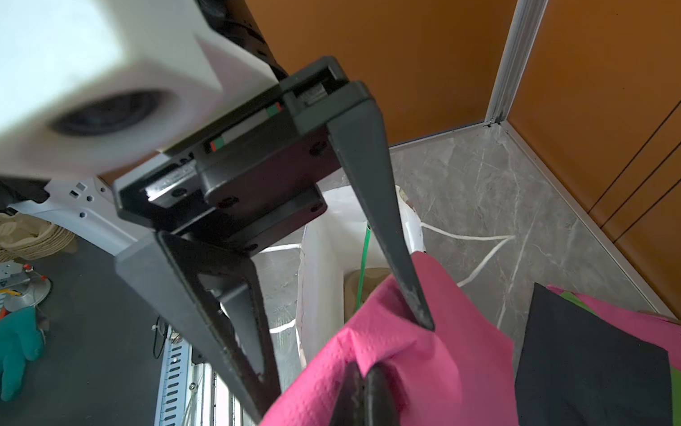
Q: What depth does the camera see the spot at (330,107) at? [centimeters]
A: 10.8 centimeters
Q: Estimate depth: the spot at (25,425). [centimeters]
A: 54.0 centimeters
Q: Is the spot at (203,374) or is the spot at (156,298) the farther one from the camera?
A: The spot at (203,374)
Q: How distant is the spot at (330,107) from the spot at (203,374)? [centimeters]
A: 56.6 centimeters
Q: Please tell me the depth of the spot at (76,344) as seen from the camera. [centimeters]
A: 60.4 centimeters
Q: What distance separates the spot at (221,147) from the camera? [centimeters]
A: 11.4 centimeters
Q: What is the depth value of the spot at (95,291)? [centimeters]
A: 66.3 centimeters
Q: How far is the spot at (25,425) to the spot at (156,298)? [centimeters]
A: 68.1 centimeters
